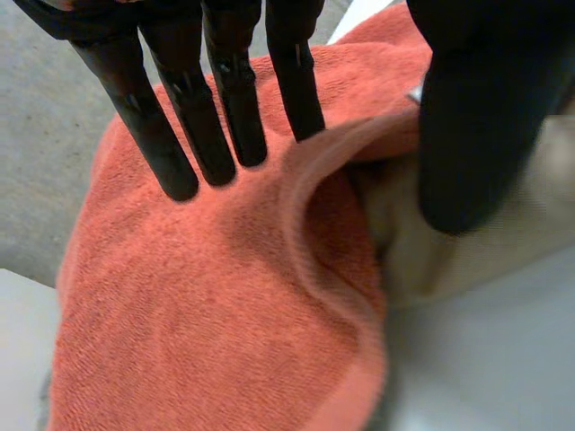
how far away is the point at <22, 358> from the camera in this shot Approx. 32.5 centimeters.
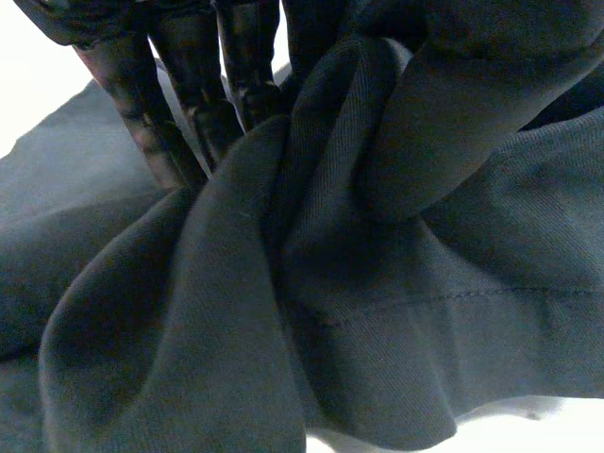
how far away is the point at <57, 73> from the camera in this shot Approx. 55.3 centimeters.
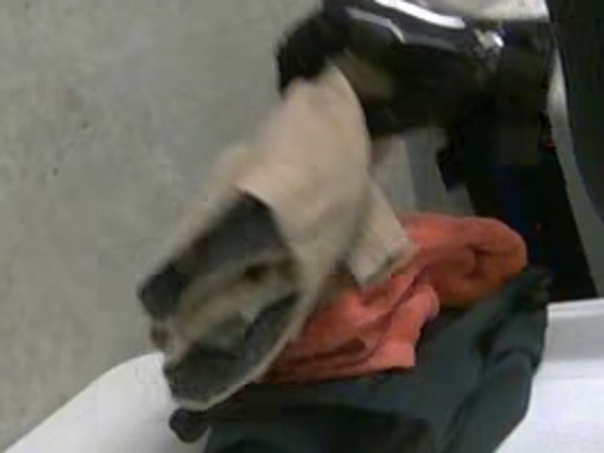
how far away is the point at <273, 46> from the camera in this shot Approx. 134.9 centimeters.
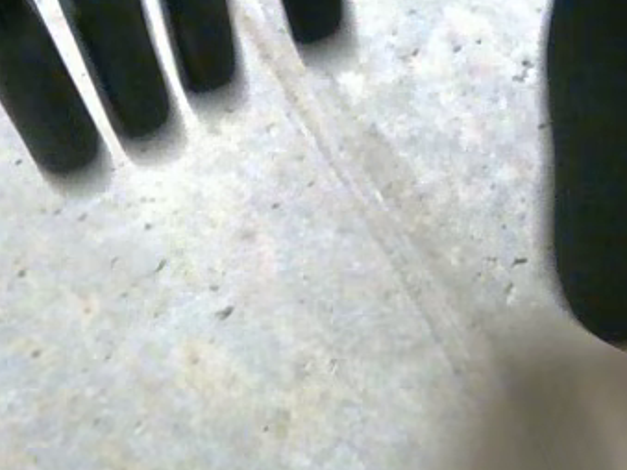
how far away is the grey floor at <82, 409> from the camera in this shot Approx. 47.7 centimeters.
